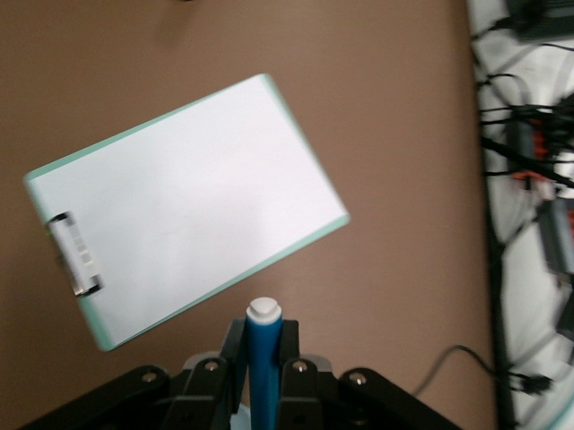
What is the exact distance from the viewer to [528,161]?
0.429 m

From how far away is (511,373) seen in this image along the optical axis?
40.3cm

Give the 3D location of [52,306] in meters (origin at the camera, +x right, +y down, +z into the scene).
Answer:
(-0.253, 0.097, 0.368)

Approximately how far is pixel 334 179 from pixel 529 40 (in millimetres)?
319

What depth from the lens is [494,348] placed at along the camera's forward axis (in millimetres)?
409

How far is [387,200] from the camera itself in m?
0.432

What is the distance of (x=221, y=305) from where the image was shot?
38.6 cm

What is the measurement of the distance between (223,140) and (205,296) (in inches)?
7.34

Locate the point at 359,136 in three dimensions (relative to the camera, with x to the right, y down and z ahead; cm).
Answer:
(9.0, -10.3, 44.6)

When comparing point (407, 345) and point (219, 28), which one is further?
point (219, 28)

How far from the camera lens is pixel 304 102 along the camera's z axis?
447 mm

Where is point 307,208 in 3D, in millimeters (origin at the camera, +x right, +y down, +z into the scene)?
(22, -10, 418)

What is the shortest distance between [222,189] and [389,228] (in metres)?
0.207

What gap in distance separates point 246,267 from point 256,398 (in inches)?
9.73

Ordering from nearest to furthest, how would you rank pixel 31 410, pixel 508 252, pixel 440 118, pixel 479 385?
pixel 31 410
pixel 479 385
pixel 508 252
pixel 440 118

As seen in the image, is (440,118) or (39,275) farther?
(440,118)

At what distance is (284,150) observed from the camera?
16.92 inches

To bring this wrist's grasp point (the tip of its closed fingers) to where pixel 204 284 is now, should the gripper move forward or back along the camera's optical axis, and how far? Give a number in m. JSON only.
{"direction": "forward", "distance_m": 0.224}

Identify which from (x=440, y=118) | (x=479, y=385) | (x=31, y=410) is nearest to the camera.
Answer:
(x=31, y=410)

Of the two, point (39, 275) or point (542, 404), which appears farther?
point (542, 404)

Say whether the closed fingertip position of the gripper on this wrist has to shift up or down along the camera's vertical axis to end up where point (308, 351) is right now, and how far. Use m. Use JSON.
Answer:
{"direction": "down", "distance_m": 0.091}

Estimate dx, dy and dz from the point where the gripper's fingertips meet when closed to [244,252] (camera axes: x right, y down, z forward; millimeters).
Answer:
(-41, -19, 236)

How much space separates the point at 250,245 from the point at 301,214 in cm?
7.1

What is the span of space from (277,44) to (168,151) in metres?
0.205

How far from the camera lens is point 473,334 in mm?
409

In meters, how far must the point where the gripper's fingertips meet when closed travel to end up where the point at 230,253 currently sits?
0.240

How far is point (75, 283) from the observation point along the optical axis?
0.371 meters
